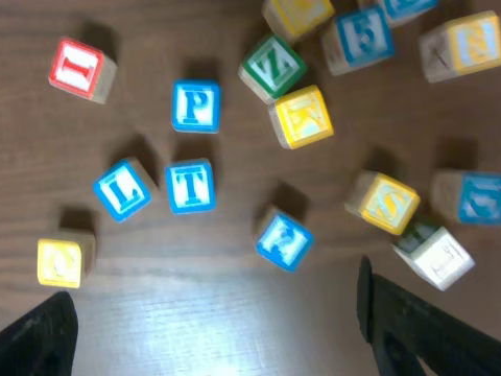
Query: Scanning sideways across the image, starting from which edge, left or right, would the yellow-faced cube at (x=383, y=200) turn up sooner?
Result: right
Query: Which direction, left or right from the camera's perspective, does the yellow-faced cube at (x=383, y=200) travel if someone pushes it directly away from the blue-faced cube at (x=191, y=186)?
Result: right
